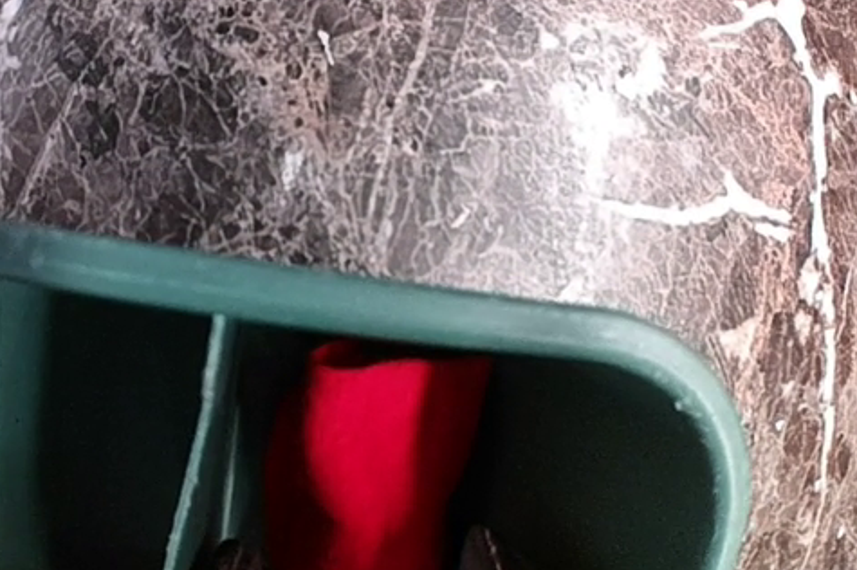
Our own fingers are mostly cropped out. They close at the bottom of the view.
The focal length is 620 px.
Q: How far does the hand need to go straight ahead to be even with the green tray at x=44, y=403, in mm?
A: 40
Q: Is the tool tip left of the green tray? (yes/no)
A: No
